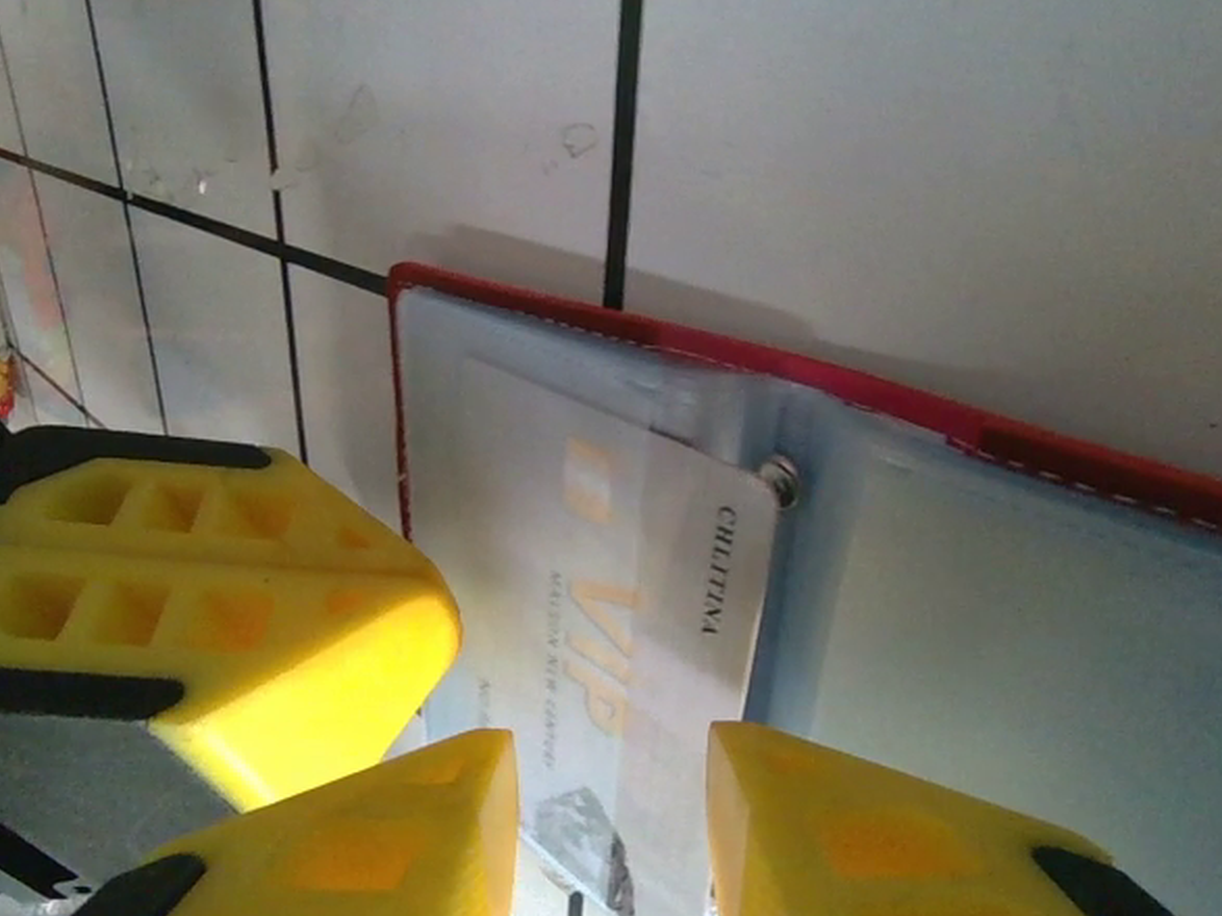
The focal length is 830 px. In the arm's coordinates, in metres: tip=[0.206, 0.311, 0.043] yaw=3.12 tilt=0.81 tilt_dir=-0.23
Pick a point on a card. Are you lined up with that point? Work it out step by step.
Card: at (631, 581)
Where the gripper would land if it went straight down: (708, 702)
Gap right in the picture ≈ -0.012 m
Gap up in the picture ≈ 0.013 m
Picture right, in the arm's axes = (cos(yaw), sin(yaw)) = (cos(3.12), sin(3.12)) = (-1.000, 0.022)
Picture up, in the arm's axes = (-sin(yaw), cos(yaw)) = (-0.022, -1.000)
Move = gap right × picture right + gap up × picture up = -0.012 × (-1.000, 0.022) + 0.013 × (-0.022, -1.000) = (0.012, -0.013) m
Target = tip + move = (0.206, 0.311) + (0.012, -0.013) = (0.218, 0.298) m
Distance to move = √(0.012² + (-0.013)²) = 0.018 m
Lined up (within 0.02 m)? 0.018 < 0.02, so yes
